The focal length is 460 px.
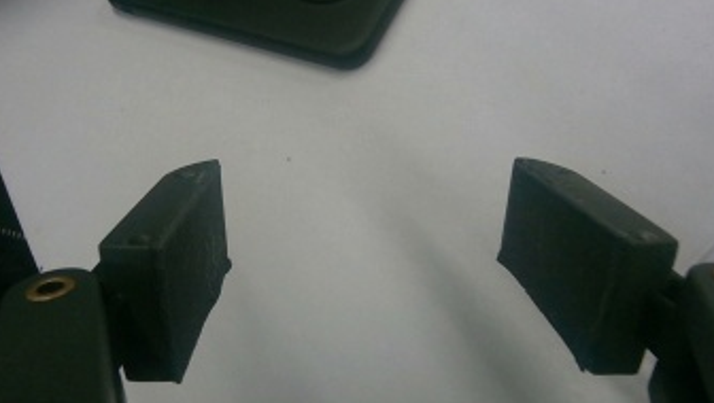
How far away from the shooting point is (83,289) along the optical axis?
0.222ft

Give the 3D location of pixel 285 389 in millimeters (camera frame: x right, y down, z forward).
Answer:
(-23, 62, 150)

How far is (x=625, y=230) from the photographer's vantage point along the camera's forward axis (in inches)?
2.89

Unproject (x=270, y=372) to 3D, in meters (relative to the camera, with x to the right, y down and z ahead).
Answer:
(-0.029, 0.057, 0.153)

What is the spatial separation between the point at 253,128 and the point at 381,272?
0.084 meters

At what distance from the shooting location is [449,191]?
0.537ft

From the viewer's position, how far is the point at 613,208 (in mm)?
81

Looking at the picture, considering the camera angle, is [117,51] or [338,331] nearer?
[338,331]

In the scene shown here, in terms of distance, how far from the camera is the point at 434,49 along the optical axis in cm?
18.9

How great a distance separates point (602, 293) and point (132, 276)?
0.074 m

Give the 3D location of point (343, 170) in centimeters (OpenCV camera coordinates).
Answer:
(-0.6, -1.2, 17.7)

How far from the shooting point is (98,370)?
0.054 m

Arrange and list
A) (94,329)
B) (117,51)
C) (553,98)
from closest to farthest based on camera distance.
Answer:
(94,329)
(553,98)
(117,51)

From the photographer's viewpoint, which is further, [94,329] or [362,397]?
[362,397]

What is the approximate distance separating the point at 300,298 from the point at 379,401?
43 mm

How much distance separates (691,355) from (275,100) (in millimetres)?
168

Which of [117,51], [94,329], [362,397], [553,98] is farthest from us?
[117,51]

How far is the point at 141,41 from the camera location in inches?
9.18

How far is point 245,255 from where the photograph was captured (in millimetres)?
172

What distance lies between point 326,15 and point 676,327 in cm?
17.0

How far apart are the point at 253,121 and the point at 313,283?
0.077m

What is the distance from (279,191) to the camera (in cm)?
17.9

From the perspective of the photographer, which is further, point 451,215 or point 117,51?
point 117,51
